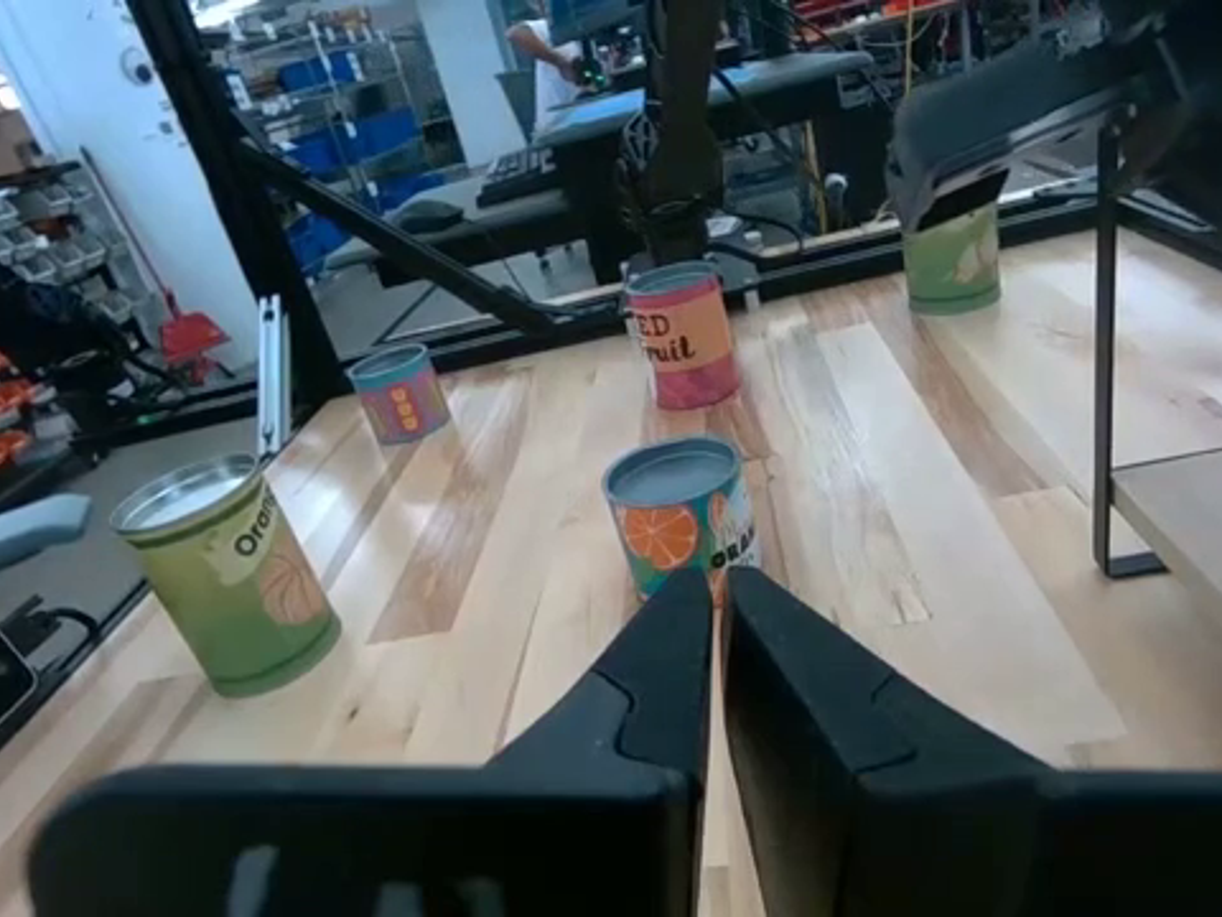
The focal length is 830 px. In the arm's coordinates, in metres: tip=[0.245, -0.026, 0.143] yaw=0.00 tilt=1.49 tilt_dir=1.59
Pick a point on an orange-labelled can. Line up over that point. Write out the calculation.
Orange-labelled can: pixel (678, 526)
Going straight down, the gripper lands: below the image
Error right in the image ≈ -0.021 m
Error up in the image ≈ 0.211 m
Image right, in the arm's axes = (cos(yaw), sin(yaw)) = (cos(0.00), sin(0.00)) = (1.000, 0.000)
Image up, in the arm's axes = (-sin(yaw), cos(yaw)) = (0.000, 1.000)
Move = error right × image right + error up × image up = -0.021 × (1.000, 0.000) + 0.211 × (0.000, 1.000) = (-0.021, 0.211) m
Target = tip + move = (0.245, -0.026) + (-0.021, 0.211) = (0.224, 0.185) m
Length of the move = √((-0.021)² + 0.211²) = 0.212 m
Already lined up (within 0.02 m)? 0.212 ≥ 0.02, so no
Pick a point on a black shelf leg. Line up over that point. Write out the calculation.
Black shelf leg: pixel (1103, 357)
Going straight down, the gripper lands: below the image
Error right in the image ≈ 0.140 m
Error up in the image ≈ 0.184 m
Image right, in the arm's axes = (cos(yaw), sin(yaw)) = (cos(0.00), sin(0.00)) = (1.000, 0.000)
Image up, in the arm's axes = (-sin(yaw), cos(yaw)) = (0.000, 1.000)
Move = error right × image right + error up × image up = 0.140 × (1.000, 0.000) + 0.184 × (0.000, 1.000) = (0.140, 0.184) m
Target = tip + move = (0.245, -0.026) + (0.140, 0.184) = (0.385, 0.158) m
Length of the move = √(0.140² + 0.184²) = 0.231 m
Already lined up (within 0.02 m)? 0.231 ≥ 0.02, so no
